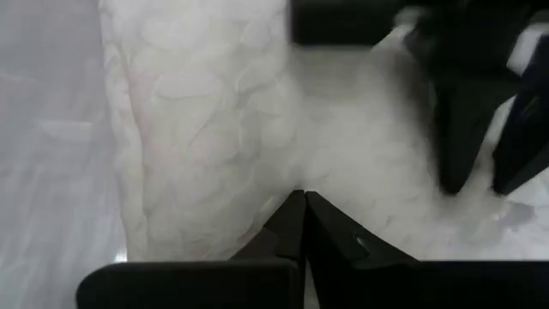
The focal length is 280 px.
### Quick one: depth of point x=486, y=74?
The camera is 10.6 cm from point x=486, y=74.

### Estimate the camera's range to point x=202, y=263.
Roughly 3.6 cm from the viewpoint.

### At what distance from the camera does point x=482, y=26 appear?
Its depth is about 10.1 cm.

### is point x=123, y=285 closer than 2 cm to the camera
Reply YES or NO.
NO

